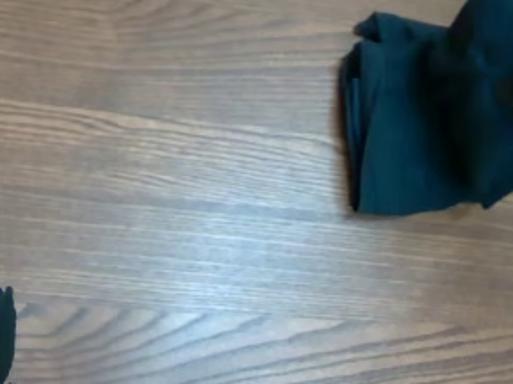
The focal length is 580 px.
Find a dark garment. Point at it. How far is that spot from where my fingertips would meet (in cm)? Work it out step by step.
Where the fingertips would meet: pixel (284, 320), depth: about 9.5 cm
Dark garment: pixel (449, 150), depth: about 52.6 cm
Ahead = object depth - fingertip depth = 52.6 - 9.5 = 43.1 cm
Right of the fingertips: about 14.5 cm
Down from the fingertips: about -0.2 cm
Straight-line distance = sqrt(ahead^2 + right^2 + down^2) = sqrt(43.1^2 + 14.5^2 + (-0.2)^2) = 45.5 cm
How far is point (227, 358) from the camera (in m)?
0.46
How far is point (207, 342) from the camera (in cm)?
45.8
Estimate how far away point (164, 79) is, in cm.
52.6
